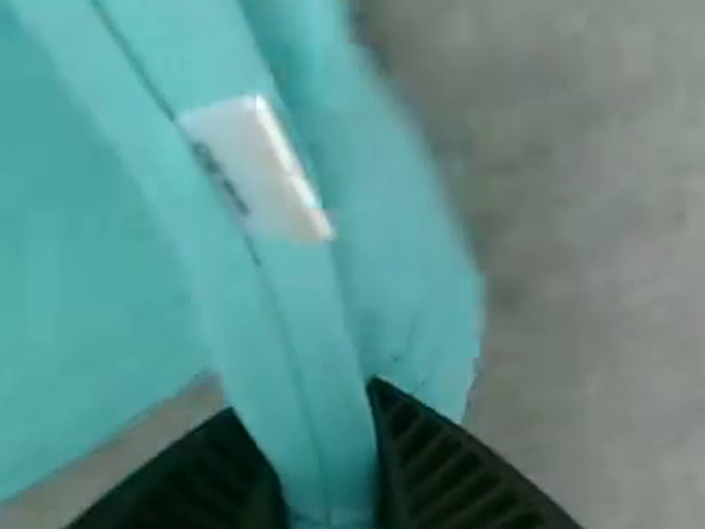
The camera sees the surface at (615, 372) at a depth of 25.6 cm.
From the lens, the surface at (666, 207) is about 24.8 cm away.
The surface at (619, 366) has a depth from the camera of 25.6 cm.
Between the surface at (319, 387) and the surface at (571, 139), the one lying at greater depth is the surface at (571, 139).
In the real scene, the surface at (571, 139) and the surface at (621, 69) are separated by 2.2 cm, point to point.
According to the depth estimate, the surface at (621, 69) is 22.9 cm from the camera.
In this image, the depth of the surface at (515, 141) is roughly 22.0 cm.
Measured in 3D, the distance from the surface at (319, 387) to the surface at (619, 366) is 15.8 cm.
